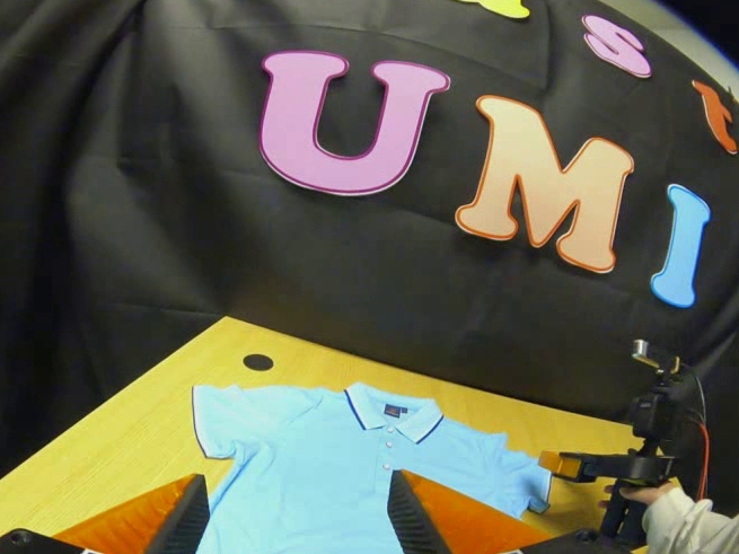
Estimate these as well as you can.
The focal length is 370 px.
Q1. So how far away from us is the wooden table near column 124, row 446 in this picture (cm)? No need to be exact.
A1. 30 cm

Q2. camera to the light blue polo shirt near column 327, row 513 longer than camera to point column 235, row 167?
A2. no

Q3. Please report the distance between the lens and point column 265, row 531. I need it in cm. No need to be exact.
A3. 26 cm

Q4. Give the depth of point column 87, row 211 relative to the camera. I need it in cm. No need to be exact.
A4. 57 cm

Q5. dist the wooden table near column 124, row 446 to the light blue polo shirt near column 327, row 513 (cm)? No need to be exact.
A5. 25 cm

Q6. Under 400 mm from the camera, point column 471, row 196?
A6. no

